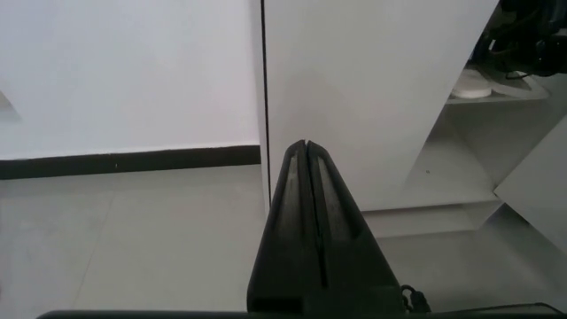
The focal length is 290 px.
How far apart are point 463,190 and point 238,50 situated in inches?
19.33

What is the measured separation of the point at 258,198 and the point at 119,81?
36.6 cm

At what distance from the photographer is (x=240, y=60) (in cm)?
53.4

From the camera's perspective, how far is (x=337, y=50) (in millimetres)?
276

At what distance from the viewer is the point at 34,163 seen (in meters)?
0.651

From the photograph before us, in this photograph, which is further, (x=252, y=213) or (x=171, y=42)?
(x=252, y=213)

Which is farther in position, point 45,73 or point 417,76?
point 45,73

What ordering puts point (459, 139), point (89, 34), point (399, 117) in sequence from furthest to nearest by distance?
point (459, 139) → point (89, 34) → point (399, 117)

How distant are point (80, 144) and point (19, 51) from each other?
0.211m

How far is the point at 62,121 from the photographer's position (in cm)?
59.2

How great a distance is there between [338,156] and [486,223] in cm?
47.6

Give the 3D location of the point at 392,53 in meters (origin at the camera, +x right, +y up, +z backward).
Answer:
(0.111, 0.110, -0.287)

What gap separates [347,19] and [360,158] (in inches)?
7.51

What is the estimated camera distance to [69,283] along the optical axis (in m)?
0.547

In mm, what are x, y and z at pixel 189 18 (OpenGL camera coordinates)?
(-155, 242, -475)

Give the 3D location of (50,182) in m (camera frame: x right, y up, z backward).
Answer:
(-0.550, -0.044, -0.677)

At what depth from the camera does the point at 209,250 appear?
58.6 centimetres

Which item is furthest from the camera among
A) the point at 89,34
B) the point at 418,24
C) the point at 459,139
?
the point at 459,139

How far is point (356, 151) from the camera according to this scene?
386 mm

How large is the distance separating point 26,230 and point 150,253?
0.931ft

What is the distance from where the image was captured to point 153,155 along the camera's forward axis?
66.6 centimetres

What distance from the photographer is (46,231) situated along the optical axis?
0.607 m

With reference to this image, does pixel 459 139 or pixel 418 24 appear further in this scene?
pixel 459 139
